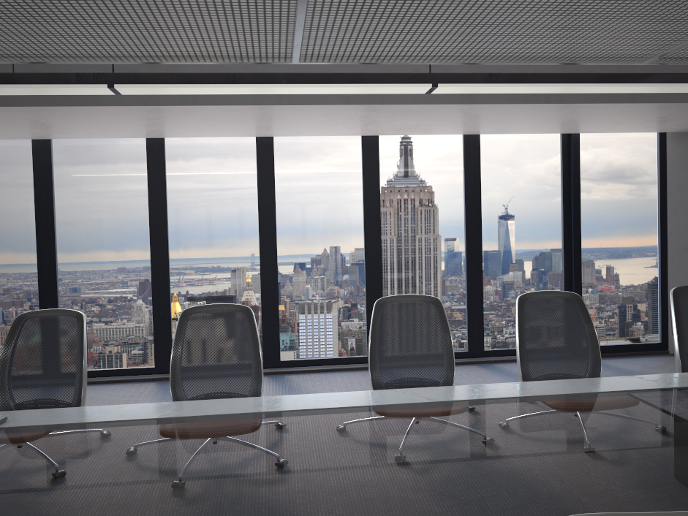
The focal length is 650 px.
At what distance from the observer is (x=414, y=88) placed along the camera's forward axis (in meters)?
4.14

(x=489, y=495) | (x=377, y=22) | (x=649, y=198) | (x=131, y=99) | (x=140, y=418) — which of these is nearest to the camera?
(x=489, y=495)

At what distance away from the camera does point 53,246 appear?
6808 mm

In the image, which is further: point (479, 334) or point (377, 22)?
point (479, 334)

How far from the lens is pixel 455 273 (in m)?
7.29

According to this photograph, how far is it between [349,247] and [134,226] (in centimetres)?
231

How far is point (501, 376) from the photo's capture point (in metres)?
6.66

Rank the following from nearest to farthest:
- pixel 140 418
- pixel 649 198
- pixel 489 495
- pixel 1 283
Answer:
1. pixel 489 495
2. pixel 140 418
3. pixel 1 283
4. pixel 649 198

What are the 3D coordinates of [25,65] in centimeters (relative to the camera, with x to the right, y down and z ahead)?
(-238, -144, 486)

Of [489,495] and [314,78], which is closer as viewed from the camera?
[489,495]

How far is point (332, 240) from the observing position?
23.4 ft

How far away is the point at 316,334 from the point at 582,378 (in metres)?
4.11

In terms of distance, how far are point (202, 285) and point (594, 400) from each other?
4.86 m

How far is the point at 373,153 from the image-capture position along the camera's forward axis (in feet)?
23.4

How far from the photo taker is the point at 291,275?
7095 mm

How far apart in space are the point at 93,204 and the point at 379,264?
10.2ft

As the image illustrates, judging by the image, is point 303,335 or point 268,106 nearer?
point 268,106

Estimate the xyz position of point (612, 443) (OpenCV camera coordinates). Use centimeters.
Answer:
(99, 68, 239)

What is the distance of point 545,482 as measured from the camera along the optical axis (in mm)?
2047

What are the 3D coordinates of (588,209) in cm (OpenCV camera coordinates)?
(280, -56, 736)

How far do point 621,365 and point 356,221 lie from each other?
3.26 metres

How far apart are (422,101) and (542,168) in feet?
8.88

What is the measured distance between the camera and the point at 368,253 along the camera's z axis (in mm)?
7159
